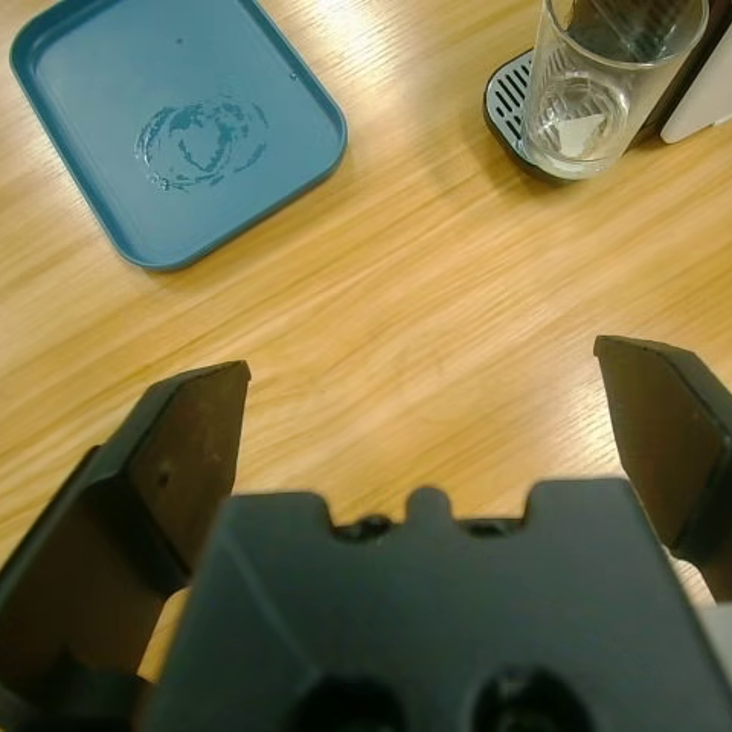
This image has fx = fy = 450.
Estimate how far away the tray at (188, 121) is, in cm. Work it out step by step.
Actual size: about 17.1 cm
Edges: (69, 167), (281, 34)
Size in the image = sqrt((281 - 69)^2 + (167 - 34)^2) = 250 px
Distance from the camera = focal length * actual size / size in the image = 450 * 17.1 / 250 = 30.8 cm
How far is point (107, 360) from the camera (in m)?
0.286
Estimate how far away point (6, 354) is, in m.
0.288
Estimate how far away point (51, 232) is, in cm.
30.1
